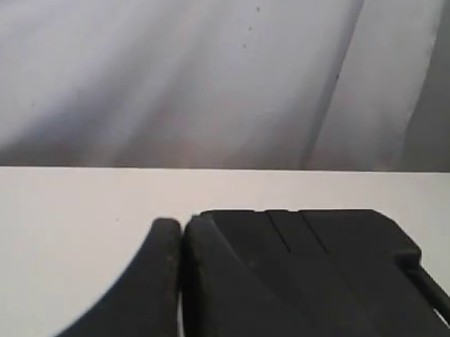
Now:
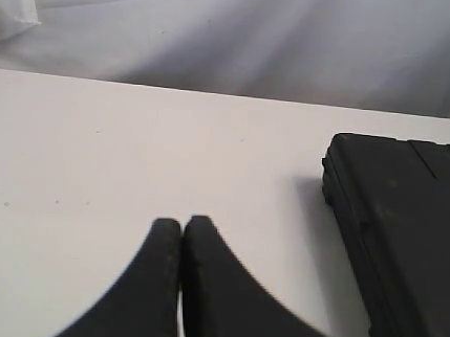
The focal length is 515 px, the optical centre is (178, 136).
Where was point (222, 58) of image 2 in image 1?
[97, 124]
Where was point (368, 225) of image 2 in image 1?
hidden
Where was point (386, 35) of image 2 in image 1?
[247, 92]
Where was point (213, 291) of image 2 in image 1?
on the gripper
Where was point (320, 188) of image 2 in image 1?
hidden
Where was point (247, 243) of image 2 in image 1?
out of view
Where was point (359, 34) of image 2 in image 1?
[223, 93]
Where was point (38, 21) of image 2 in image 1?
out of view
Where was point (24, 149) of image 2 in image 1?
out of view
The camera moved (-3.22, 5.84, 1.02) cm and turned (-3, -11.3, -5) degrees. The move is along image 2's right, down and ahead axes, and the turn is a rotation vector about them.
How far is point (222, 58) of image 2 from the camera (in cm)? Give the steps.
Same point in image 1: (97, 124)
Lens distortion: small
Without the rotation = (97, 124) rotated by (3, 11.3, 5) degrees = (202, 95)
Parallax in y = 95 - 58 = 37 px
Pixels from centre = 95 - 136 = -41 px
Depth = (focal length * move down - pixels from centre * move ahead) / parallax = (515 * 5.84 - (-41) * 1.02) / 37 = (3007.6 - (-41.82)) / 37 = 3049.42 / 37 = 82.4 cm
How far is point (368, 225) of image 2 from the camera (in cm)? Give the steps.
Same point in image 1: hidden, so can't triangulate
Depth by eye ~ 38.7 cm
